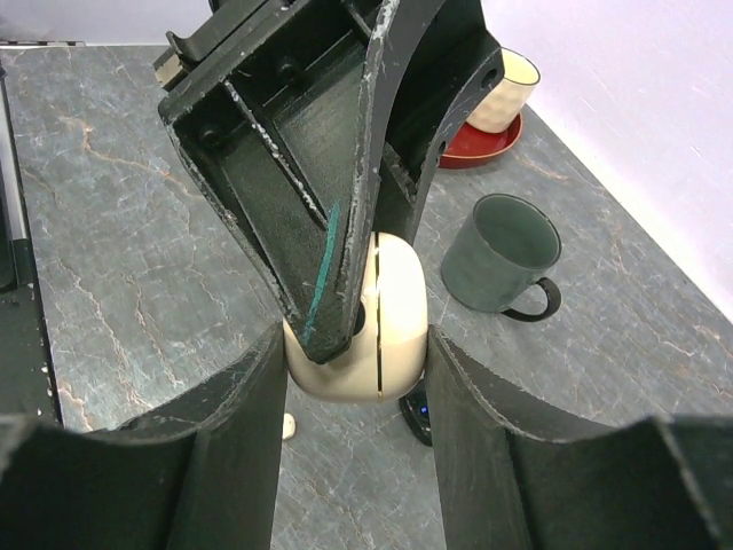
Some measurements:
Input: Am I right that the dark green ceramic mug at pixel x=497, y=266 is wider than 2 inches?
Output: Yes
Input: What distance separates the cream egg-shaped charging case at pixel x=380, y=367 from the camera? Give it in inches. Roughly is fine. Don't use digits.
Output: Five inches
